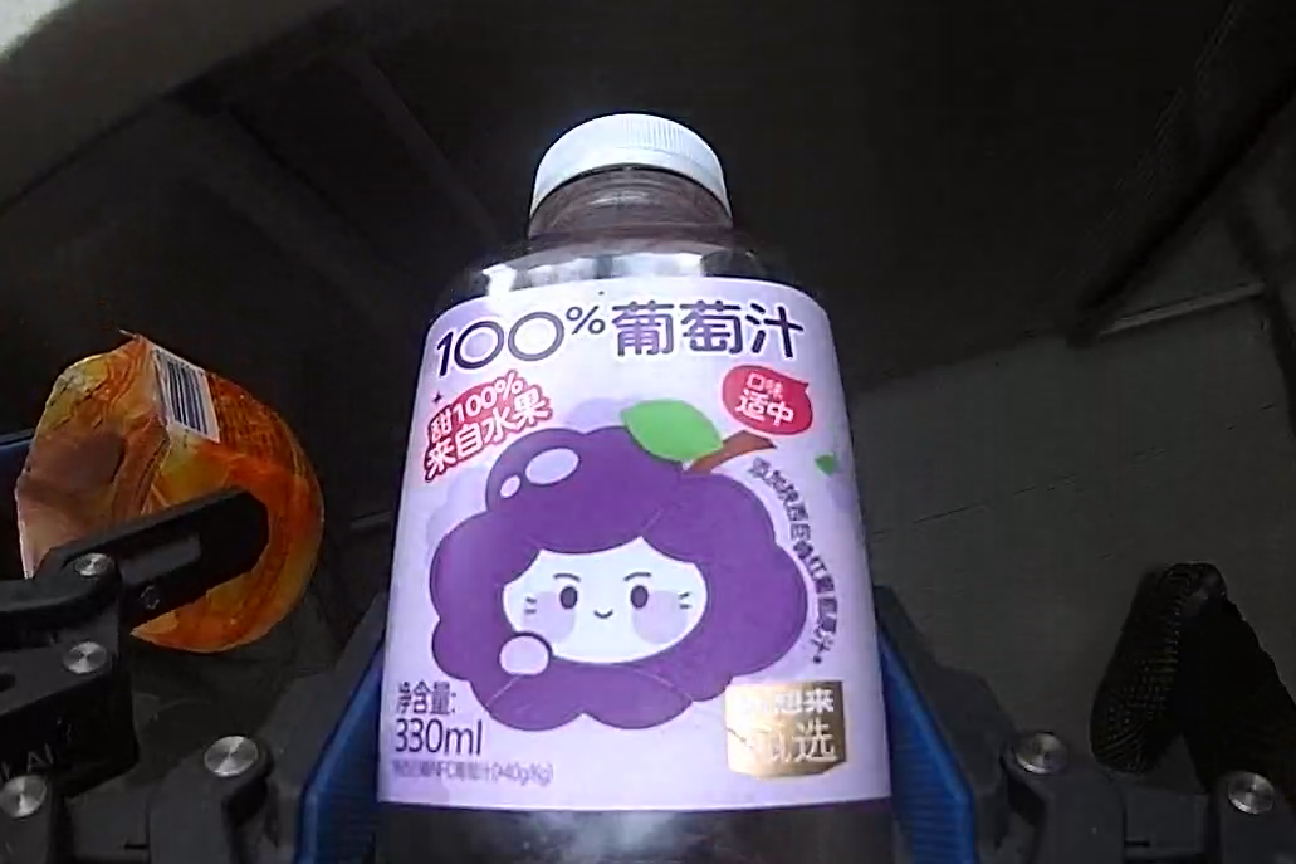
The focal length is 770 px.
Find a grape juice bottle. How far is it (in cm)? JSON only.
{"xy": [635, 694], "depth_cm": 8.1}
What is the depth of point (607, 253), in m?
0.108
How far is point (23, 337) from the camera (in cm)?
25.2
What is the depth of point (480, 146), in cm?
25.1
